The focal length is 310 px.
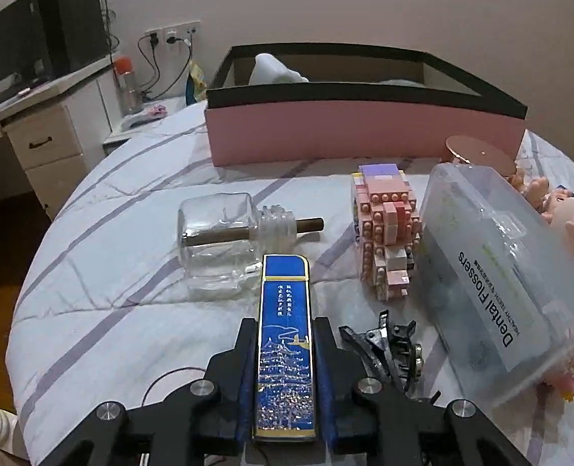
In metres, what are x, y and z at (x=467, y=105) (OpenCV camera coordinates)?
(0.144, -0.104, 0.204)

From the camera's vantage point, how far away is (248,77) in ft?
1.251

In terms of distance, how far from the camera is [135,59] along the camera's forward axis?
3.644 ft

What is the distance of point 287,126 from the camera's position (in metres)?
0.212

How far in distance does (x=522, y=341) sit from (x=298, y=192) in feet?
0.500

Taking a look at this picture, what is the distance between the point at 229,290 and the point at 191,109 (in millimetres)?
271

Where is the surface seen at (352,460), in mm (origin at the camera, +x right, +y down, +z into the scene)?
(22, 74, 81)

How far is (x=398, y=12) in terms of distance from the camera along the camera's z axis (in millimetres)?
1060

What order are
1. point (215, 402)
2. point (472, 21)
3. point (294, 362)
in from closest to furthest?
point (215, 402)
point (294, 362)
point (472, 21)

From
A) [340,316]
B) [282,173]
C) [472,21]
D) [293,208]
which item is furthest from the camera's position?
[472,21]

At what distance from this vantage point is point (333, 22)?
110.0cm

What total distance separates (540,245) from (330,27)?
1.367 metres

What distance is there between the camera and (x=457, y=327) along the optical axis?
0.337 ft

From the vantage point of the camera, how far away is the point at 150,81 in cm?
118.9

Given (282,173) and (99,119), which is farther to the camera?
(99,119)

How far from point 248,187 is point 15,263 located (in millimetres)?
1653

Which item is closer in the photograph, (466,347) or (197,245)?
(466,347)

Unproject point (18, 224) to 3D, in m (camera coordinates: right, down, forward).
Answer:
(-1.614, -0.075, 1.364)

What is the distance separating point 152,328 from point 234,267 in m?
0.048

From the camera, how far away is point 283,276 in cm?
12.3

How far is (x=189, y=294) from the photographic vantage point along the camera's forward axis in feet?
0.446

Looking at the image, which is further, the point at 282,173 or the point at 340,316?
the point at 282,173

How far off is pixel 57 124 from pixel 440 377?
1103mm
